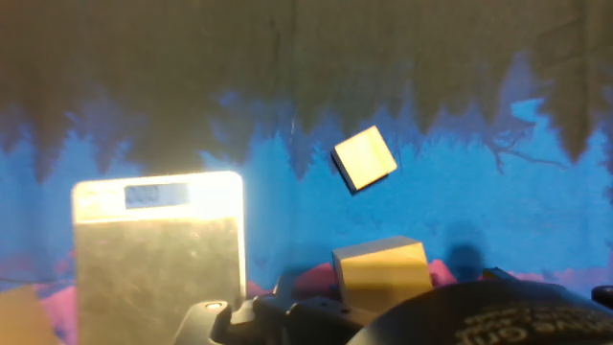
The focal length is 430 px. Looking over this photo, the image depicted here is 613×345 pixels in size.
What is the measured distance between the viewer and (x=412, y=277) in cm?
24.5

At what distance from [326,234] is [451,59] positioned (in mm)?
152

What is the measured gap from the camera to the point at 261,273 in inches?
11.38

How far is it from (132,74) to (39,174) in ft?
0.293

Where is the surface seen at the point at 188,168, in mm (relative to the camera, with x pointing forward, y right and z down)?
(292, -84, -4)

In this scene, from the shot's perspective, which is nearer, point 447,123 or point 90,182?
point 90,182

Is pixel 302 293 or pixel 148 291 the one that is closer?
pixel 148 291

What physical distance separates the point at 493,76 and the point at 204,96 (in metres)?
0.203

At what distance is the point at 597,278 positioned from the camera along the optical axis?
303 millimetres

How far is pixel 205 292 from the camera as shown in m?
0.272

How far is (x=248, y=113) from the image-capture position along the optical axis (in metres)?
0.297

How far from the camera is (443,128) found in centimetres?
30.4

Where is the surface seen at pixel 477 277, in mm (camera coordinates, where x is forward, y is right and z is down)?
(298, 113, 71)

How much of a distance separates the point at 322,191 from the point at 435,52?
0.417ft

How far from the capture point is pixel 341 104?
30.1cm

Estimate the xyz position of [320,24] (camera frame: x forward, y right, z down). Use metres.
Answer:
(0.304, 0.005, -0.105)

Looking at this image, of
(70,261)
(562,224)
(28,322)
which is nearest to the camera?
(28,322)

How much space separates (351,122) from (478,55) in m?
0.104

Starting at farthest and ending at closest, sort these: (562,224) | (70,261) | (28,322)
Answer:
(562,224) > (70,261) > (28,322)

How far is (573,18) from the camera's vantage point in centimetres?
31.5

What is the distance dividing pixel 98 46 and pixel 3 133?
8.4 cm

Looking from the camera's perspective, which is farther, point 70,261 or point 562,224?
point 562,224

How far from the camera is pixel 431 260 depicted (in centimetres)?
29.7
